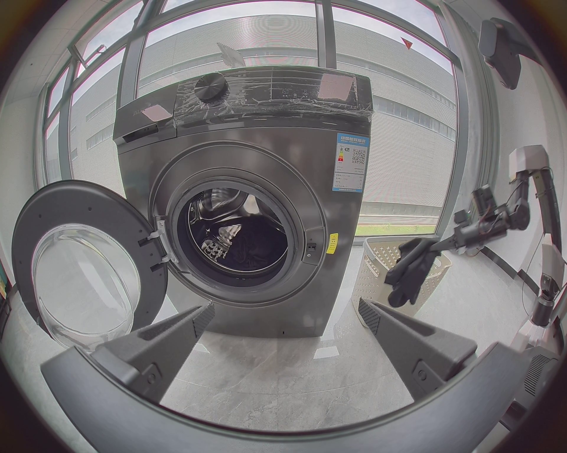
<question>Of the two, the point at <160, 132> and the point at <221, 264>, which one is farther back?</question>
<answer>point at <221, 264></answer>
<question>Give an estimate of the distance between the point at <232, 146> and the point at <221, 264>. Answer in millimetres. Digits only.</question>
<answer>371</answer>
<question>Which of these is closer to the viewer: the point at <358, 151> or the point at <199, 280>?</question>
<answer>point at <358, 151></answer>
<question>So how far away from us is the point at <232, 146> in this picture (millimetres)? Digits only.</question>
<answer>257</answer>
